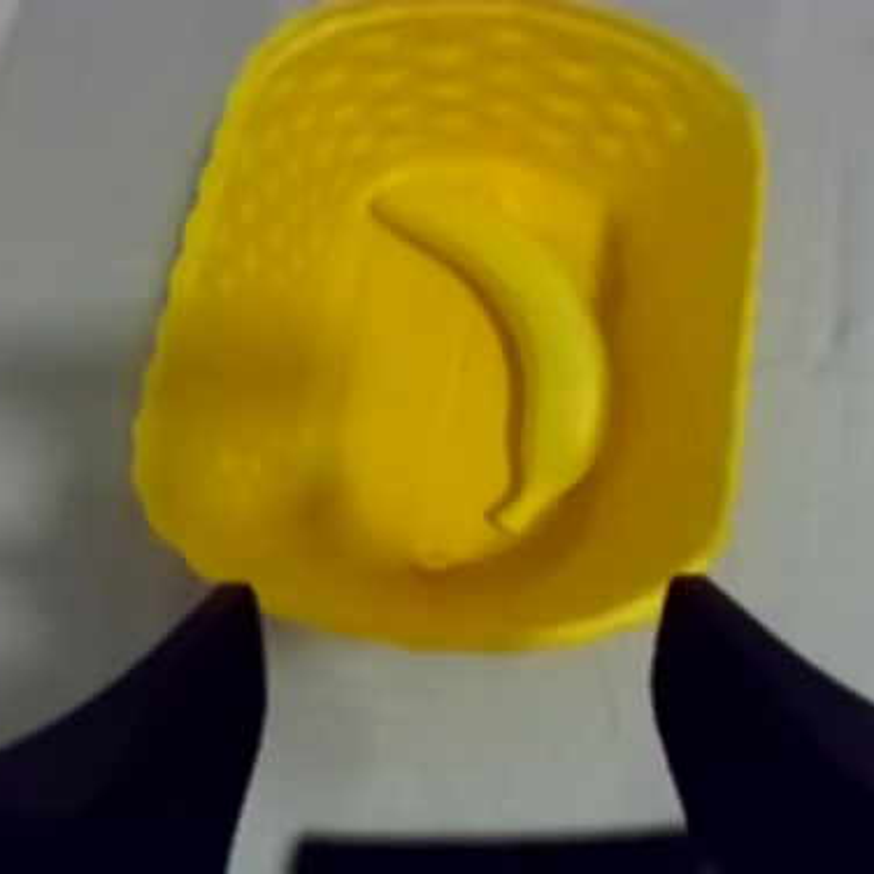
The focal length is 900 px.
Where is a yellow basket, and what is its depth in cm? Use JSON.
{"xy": [189, 349], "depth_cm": 30.9}
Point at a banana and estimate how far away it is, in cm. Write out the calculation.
Location: (538, 373)
Edge pixels: (459, 197), (568, 491)
Size in the image = sqrt((568 - 459)^2 + (491 - 197)^2) = 314 px
Physical size: about 14.3 cm
Distance from the camera = focal length * physical size / size in the image = 900 * 14.3 / 314 = 41.0 cm
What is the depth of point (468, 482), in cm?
39.7
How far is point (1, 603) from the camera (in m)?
0.398
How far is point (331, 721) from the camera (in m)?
0.379
